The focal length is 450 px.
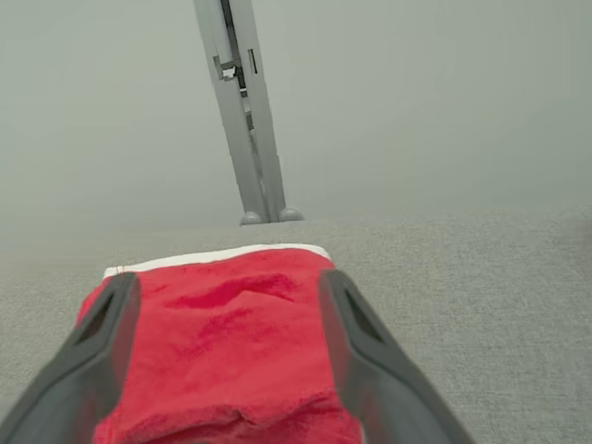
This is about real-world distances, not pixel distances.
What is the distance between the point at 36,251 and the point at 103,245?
9.8 centimetres

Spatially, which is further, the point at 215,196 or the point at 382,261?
the point at 215,196

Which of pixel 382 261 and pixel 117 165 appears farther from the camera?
pixel 117 165

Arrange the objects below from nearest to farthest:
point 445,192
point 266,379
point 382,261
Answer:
point 266,379 → point 382,261 → point 445,192

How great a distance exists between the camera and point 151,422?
0.664 feet

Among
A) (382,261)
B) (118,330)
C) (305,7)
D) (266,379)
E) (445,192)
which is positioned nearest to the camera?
(118,330)

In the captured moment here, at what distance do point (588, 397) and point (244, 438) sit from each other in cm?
16.7

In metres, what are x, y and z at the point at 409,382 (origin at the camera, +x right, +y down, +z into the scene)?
(0.019, 0.028, 0.080)

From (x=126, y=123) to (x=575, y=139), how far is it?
0.679 m

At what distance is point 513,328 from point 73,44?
0.736 m

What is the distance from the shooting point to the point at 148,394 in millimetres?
217

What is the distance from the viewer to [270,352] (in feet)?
0.742

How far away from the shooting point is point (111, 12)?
674mm

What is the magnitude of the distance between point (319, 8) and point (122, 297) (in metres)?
0.640

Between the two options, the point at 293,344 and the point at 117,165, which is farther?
the point at 117,165

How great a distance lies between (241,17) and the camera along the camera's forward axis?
66.5 cm

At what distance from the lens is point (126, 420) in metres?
0.207

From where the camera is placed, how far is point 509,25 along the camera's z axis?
2.101ft

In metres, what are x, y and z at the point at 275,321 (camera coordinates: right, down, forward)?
(-0.011, 0.054, 0.241)

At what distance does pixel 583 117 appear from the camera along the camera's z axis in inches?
26.92

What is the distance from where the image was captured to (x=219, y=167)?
779 mm

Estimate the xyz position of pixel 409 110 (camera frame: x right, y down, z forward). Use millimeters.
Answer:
(161, -161, 702)

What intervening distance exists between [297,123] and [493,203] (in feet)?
1.065
